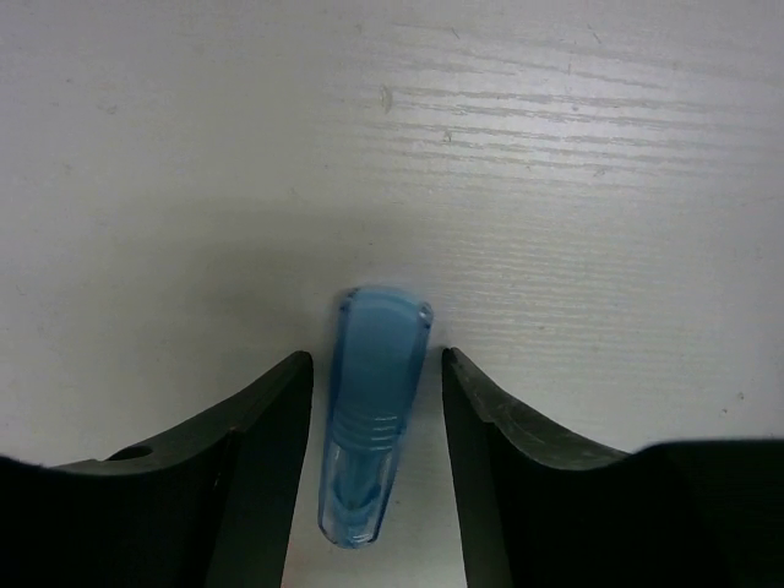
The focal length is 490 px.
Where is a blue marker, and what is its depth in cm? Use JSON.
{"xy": [385, 324], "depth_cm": 14.3}
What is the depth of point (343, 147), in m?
0.139
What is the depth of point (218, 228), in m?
0.143
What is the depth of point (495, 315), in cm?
14.8
